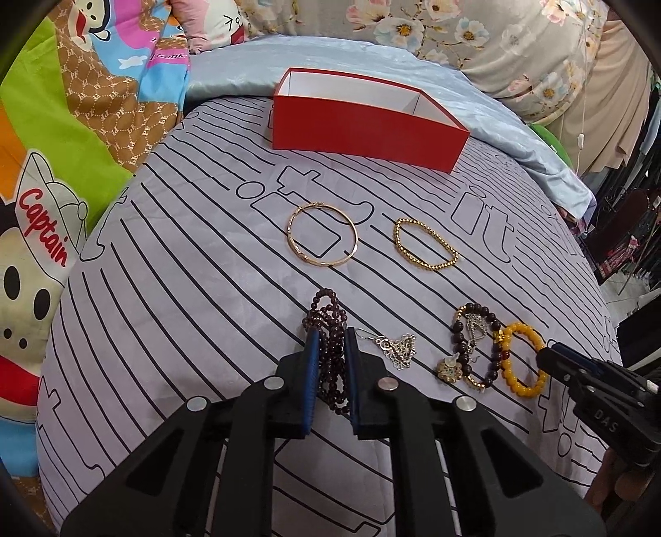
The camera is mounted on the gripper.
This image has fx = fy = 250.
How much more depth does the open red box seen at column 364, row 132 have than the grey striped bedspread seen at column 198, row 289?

Approximately 9.5 centimeters.

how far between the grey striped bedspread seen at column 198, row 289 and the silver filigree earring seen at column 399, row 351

Straight line: 13.7 centimeters.

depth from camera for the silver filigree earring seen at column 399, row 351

Depth: 15.2 centimeters.

